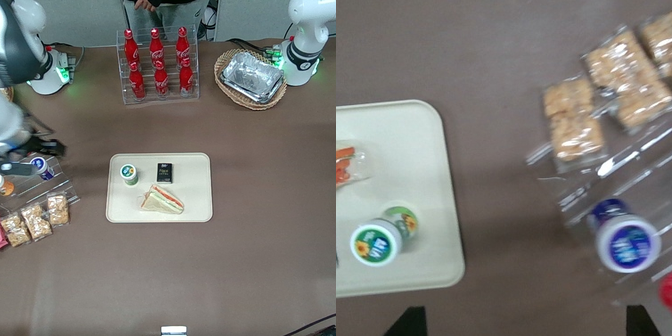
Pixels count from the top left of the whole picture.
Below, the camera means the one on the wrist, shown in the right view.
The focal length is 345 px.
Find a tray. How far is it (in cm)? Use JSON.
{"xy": [377, 147], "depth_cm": 45.7}
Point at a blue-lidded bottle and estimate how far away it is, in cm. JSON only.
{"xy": [626, 239], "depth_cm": 32.0}
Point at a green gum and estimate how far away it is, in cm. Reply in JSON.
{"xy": [377, 241], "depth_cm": 40.1}
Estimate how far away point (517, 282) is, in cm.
51.5
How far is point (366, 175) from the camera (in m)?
0.465
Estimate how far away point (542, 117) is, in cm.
45.8
